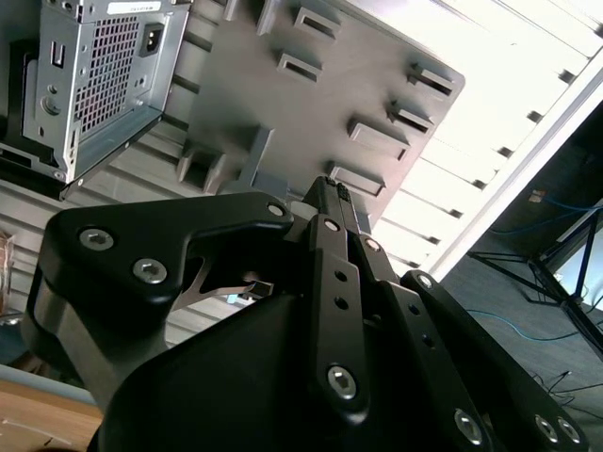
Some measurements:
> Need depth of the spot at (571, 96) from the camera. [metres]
0.338 metres
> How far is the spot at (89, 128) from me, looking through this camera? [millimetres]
249 millimetres
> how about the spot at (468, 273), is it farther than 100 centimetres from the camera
Yes
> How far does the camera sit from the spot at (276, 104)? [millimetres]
346 millimetres
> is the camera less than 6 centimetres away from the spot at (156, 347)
No
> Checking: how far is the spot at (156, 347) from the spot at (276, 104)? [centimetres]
30.6 centimetres
